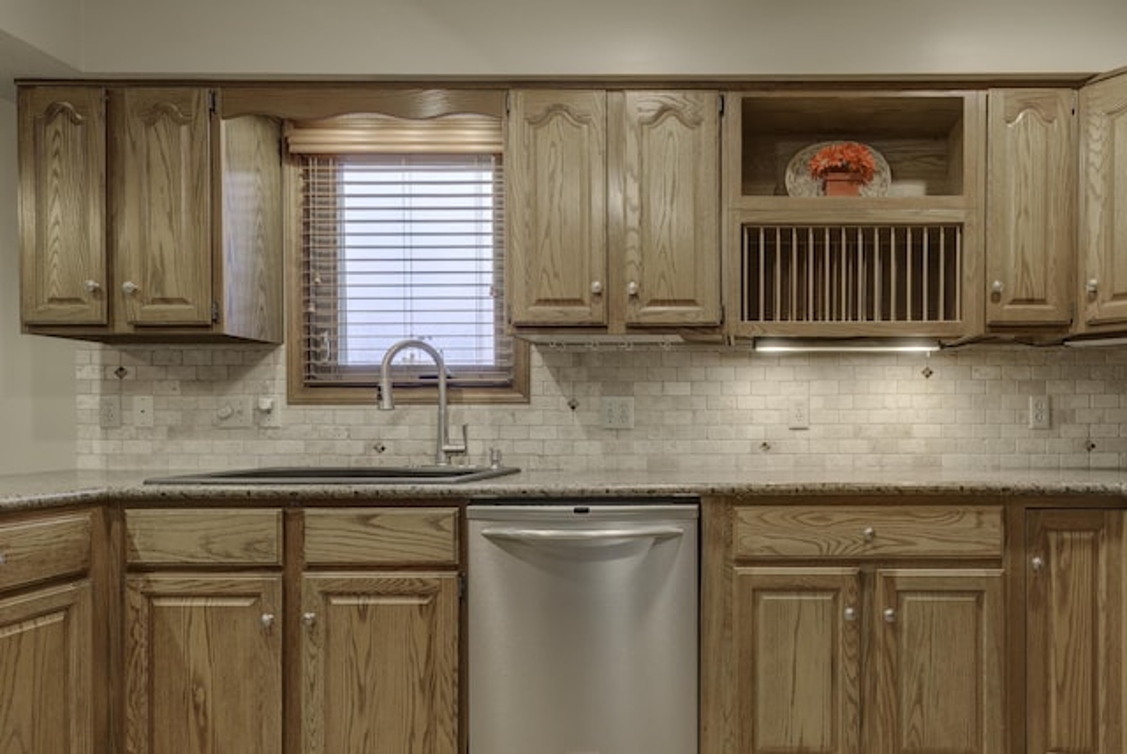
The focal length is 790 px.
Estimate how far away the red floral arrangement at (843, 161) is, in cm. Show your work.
Opposite edges: (809, 160), (877, 166)
Actual size ≈ 21.6 cm
Apparent size = sqrt((877 - 809)^2 + (166 - 160)^2) = 68 px
Depth = focal length * actual size / apparent size = 790 * 21.6 / 68 = 250.9 cm
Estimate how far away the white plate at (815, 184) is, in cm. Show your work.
Opposite edges: (784, 171), (892, 172)
Actual size ≈ 36.8 cm
Apparent size = sqrt((892 - 784)^2 + (172 - 171)^2) = 108 px
Depth = focal length * actual size / apparent size = 790 * 36.8 / 108 = 269.2 cm
